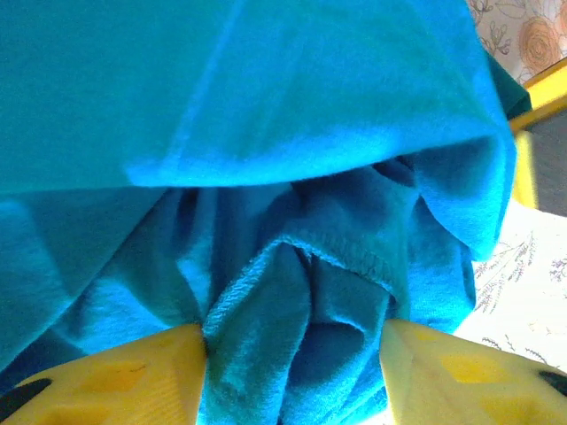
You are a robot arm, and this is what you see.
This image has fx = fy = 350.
Work out how far the spot at pixel (30,199) is from the camera's viewpoint.
A. 47 mm
B. 14 mm
C. 25 mm
D. 86 mm
-> D
Work out how far the spot at pixel (457,411) is from the camera's viewpoint.
A. 14 mm
B. 34 mm
C. 22 mm
D. 53 mm
-> D
Work out how far the spot at pixel (357,247) is from the camera's viewpoint.
A. 91 mm
B. 62 mm
C. 28 mm
D. 42 mm
-> A
Work out how far the spot at pixel (99,393) is from the camera's viewpoint.
A. 231 mm
B. 60 mm
C. 118 mm
-> B
Work out how far the spot at pixel (141,357) is from the camera's viewpoint.
A. 73 mm
B. 50 mm
C. 106 mm
D. 155 mm
-> A
Work out how far the spot at pixel (493,339) is from the camera's viewpoint.
A. 54 mm
B. 106 mm
C. 210 mm
-> C
